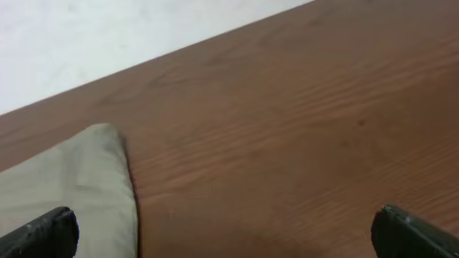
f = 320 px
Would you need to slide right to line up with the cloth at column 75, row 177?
no
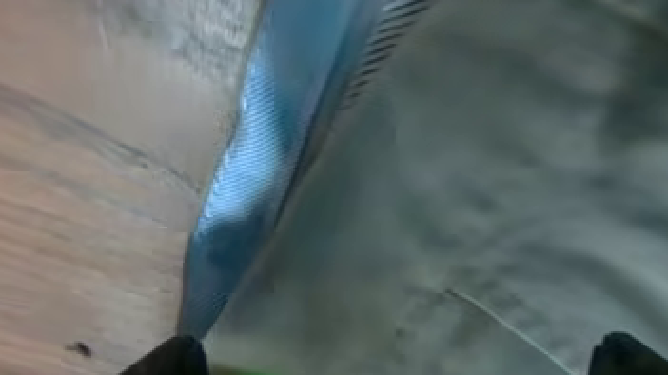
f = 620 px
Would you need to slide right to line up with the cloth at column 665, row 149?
yes
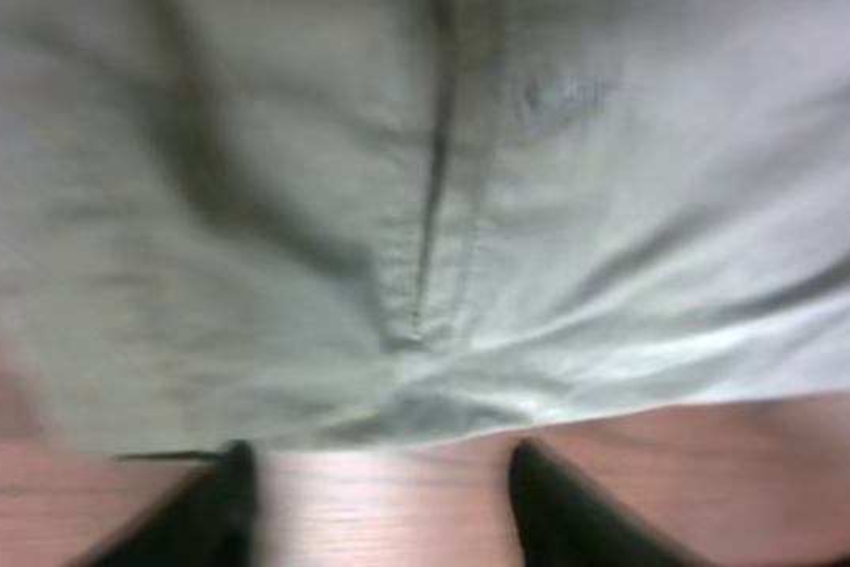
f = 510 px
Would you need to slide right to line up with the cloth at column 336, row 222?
no
